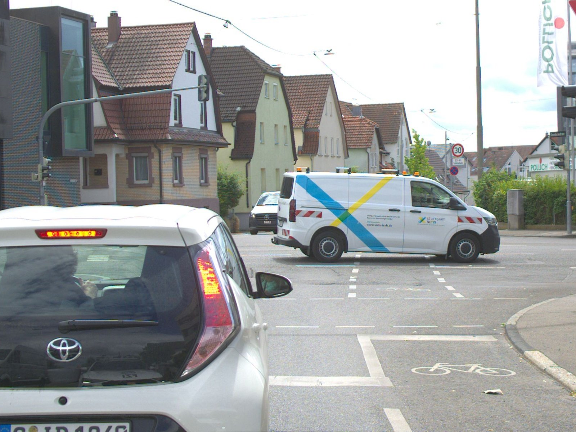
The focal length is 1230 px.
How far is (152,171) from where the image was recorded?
62.8 m

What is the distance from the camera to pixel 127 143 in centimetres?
6162

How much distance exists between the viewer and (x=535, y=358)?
11.5 meters

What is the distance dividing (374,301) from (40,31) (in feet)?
115

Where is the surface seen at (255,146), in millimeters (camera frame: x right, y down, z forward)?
(-1991, -4212, 75113)

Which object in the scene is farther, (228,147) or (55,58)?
(228,147)

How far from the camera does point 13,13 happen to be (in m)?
47.1

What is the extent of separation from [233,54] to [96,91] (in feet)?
86.3

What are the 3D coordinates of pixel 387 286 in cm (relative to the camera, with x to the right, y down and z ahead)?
(170, 119, 2111)

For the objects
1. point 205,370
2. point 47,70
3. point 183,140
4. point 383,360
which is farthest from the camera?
point 183,140

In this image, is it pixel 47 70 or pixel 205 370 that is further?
pixel 47 70

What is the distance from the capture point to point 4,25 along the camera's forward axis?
46.3 m

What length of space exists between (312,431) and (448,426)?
913 mm

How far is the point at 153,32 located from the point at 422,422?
59.2 m

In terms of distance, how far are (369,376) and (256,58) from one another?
6932 centimetres

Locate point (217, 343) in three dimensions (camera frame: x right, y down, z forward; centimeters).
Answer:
(-28, 51, 497)

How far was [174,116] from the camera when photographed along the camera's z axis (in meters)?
62.1

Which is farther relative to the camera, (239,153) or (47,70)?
(239,153)

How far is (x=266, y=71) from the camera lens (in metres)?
77.7

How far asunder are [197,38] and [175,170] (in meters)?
7.46

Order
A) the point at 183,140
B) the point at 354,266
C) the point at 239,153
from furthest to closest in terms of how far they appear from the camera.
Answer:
the point at 239,153
the point at 183,140
the point at 354,266

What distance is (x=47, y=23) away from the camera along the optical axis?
50758mm

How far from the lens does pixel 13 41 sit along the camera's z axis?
154 feet
